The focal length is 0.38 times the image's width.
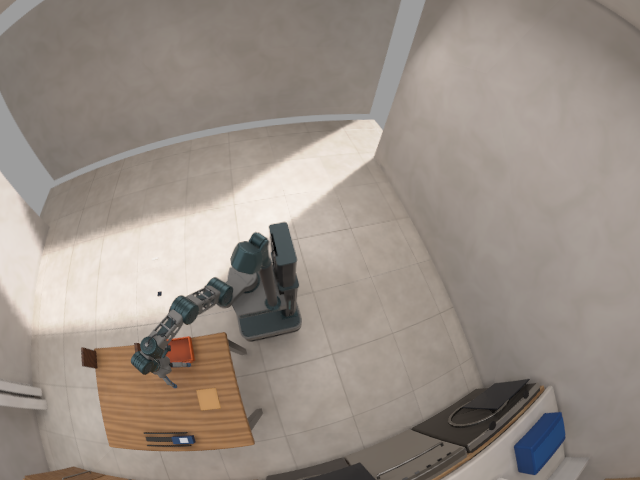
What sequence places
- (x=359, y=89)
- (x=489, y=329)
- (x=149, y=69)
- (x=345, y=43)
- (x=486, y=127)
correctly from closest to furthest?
(x=486, y=127), (x=489, y=329), (x=149, y=69), (x=345, y=43), (x=359, y=89)

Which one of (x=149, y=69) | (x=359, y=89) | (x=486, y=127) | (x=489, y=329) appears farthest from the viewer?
(x=359, y=89)

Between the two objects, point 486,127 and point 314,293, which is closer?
point 486,127

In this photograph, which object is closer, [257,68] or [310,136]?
[257,68]

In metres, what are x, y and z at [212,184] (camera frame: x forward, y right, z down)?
(2.797, -1.329, -0.686)

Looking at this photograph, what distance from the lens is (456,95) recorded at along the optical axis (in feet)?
5.498

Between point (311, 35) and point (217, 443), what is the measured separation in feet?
13.860

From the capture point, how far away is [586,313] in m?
0.879

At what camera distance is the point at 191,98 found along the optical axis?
2816 millimetres

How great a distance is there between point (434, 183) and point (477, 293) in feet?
3.882

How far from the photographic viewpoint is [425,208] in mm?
2545

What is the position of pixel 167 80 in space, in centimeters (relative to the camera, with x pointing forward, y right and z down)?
(241.8, -208.8, -218.4)

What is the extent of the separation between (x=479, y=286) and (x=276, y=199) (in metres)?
2.335

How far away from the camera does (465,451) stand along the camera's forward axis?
3.021 ft

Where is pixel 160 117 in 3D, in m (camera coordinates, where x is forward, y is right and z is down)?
(2.844, -2.401, -1.844)

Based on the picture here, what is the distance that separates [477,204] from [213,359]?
2.272 m

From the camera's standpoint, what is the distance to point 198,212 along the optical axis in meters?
2.569

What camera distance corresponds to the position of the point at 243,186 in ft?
9.273

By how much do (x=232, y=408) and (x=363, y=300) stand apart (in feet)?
5.098

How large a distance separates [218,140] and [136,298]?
245.8cm

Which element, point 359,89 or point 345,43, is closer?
point 345,43

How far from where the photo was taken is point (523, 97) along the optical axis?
108.4 centimetres

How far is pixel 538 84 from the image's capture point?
92.6 cm
